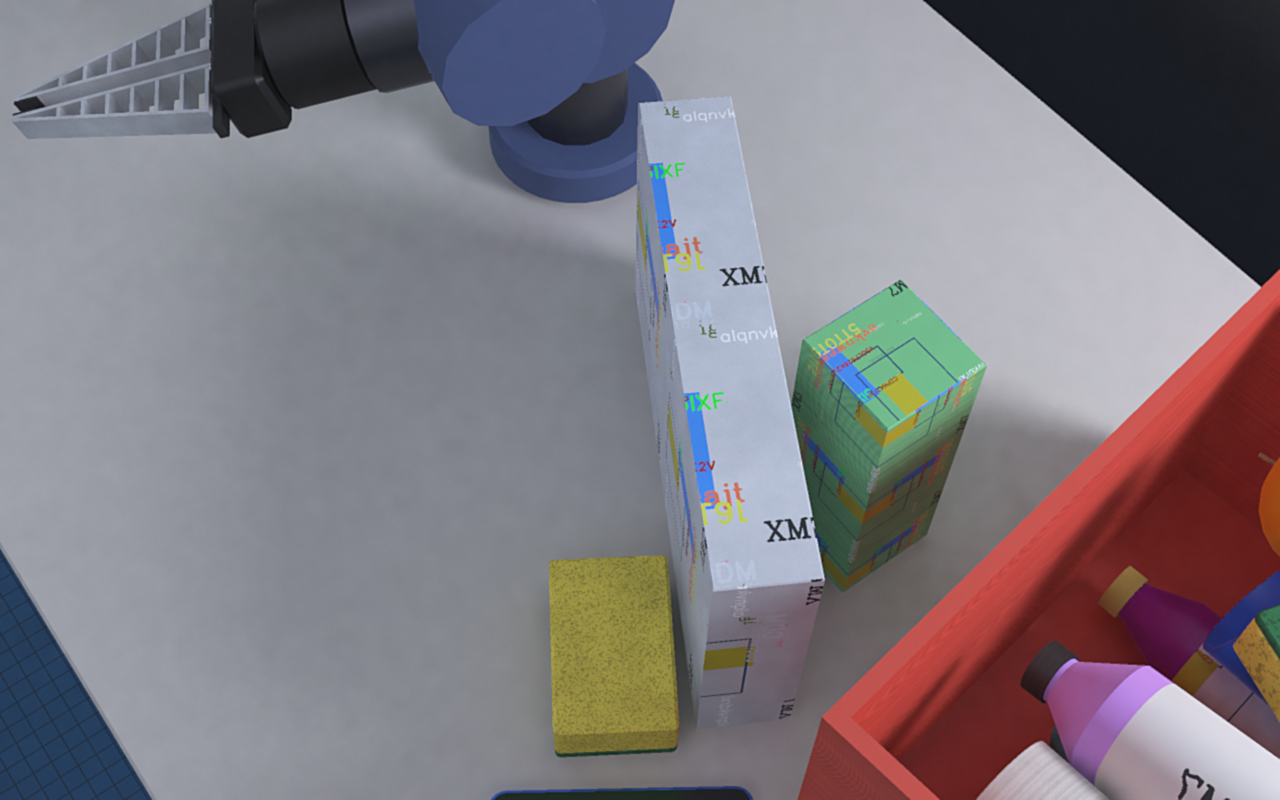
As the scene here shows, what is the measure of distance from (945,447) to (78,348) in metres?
0.581

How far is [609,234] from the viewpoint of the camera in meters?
1.129

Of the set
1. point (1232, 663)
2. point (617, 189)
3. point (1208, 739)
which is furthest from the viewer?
point (617, 189)

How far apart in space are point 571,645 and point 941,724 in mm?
223

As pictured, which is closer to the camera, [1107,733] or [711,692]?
[1107,733]

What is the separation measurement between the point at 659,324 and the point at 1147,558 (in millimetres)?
343

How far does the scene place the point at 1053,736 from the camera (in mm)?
842

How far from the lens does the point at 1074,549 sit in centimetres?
89.2

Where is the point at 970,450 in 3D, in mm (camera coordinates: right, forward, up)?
(215, 1038, -33)

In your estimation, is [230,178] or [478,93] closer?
[478,93]

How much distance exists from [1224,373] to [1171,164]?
49.1 cm

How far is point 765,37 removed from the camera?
4.048 ft

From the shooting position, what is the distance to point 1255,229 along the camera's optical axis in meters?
1.278

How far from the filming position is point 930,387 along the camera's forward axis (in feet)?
2.728

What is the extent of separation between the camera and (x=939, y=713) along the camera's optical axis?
921 millimetres

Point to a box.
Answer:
(879,427)

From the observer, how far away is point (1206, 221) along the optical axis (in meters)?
1.320

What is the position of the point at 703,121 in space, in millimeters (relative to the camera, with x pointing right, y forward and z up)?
(37, 937, 164)
